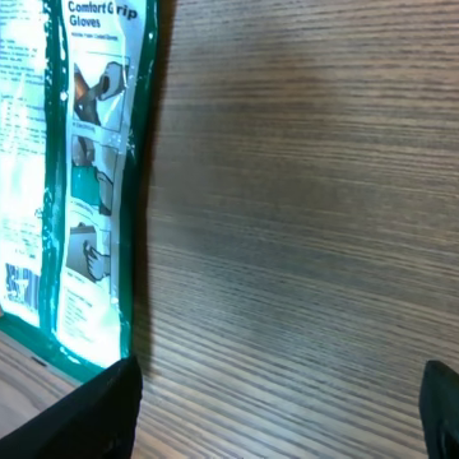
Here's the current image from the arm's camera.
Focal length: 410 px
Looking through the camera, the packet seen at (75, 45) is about 22.9 centimeters away.
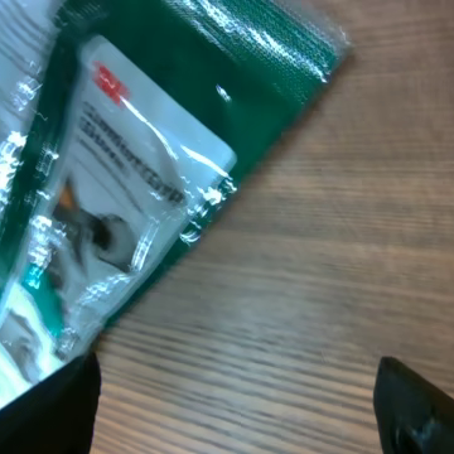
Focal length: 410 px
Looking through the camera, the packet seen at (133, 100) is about 14.7 centimeters away.
